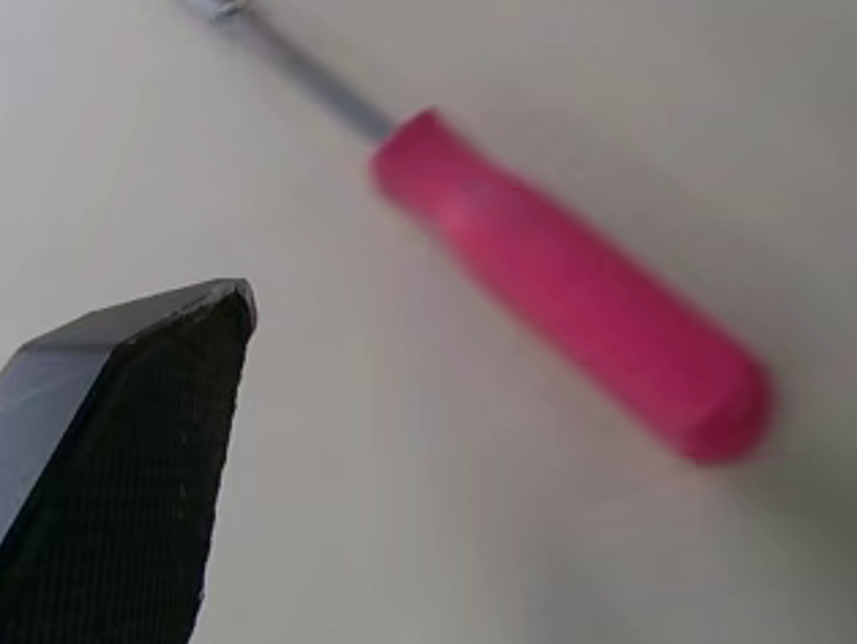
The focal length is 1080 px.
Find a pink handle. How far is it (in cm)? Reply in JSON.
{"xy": [664, 358], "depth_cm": 17.1}
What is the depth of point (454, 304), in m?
0.201
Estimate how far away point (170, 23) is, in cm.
24.3
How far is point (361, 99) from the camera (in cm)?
22.5
